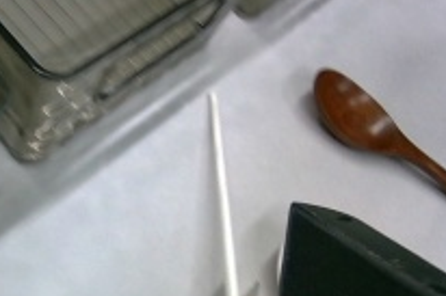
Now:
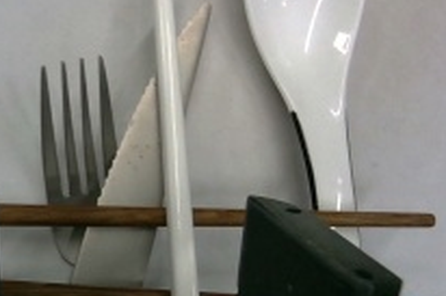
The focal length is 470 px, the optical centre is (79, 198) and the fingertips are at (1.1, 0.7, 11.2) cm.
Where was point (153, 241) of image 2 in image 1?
out of view
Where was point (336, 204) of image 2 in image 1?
out of view
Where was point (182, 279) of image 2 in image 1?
out of view
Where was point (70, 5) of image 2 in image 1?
[167, 268]
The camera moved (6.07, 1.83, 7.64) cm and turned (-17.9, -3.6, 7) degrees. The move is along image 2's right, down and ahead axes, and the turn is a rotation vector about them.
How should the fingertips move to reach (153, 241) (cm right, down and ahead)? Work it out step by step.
Match in image 1: out of view, so can't triangulate
Estimated depth ≈ 14.3 cm
Right of the camera = (x - centre x) · depth / focal length = (153 - 79) · 14.3 / 470 = 2.3 cm
Down from the camera = (y - centre y) · depth / focal length = (241 - 198) · 14.3 / 470 = 1.3 cm
Offset = (right, down, depth) - fingertips = (2.3, 1.3, 14.3) - (1.1, 0.7, 11.2) = (1.2, 0.6, 3.1) cm
If I closed now, would that point be between the fingertips? no
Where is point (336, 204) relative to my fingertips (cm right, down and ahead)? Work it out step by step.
Match in image 1: out of view, so can't triangulate
Estimated depth ≈ 15.0 cm
Right of the camera = (x - centre x) · depth / focal length = (336 - 79) · 15.0 / 470 = 8.2 cm
Down from the camera = (y - centre y) · depth / focal length = (204 - 198) · 15.0 / 470 = 0.2 cm
Offset = (right, down, depth) - fingertips = (8.2, 0.2, 15.0) - (1.1, 0.7, 11.2) = (7.1, -0.5, 3.8) cm
If I closed now, would that point be between the fingertips? no
